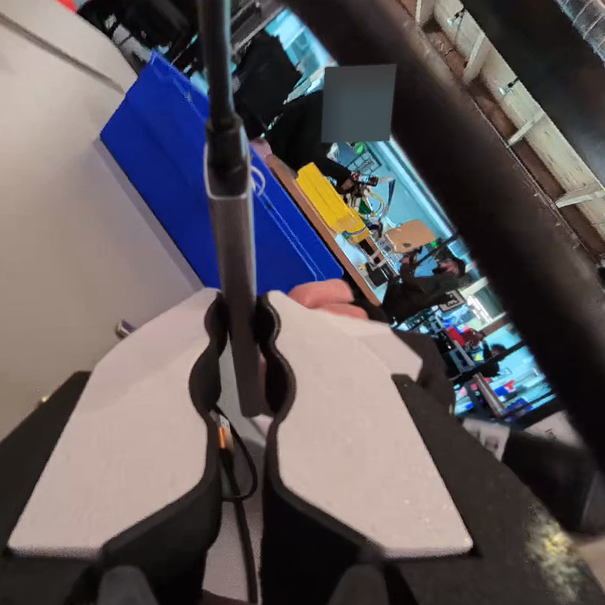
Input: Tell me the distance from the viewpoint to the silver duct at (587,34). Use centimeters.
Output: It's 351.2 cm away.
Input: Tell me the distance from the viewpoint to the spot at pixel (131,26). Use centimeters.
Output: It's 271.5 cm away.
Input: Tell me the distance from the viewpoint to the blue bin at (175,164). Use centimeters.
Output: It's 45.8 cm away.
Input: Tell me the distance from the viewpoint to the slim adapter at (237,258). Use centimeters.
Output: It's 10.8 cm away.
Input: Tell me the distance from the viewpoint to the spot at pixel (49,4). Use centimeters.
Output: It's 62.9 cm away.
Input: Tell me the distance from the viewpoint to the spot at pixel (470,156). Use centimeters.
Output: It's 5.3 cm away.
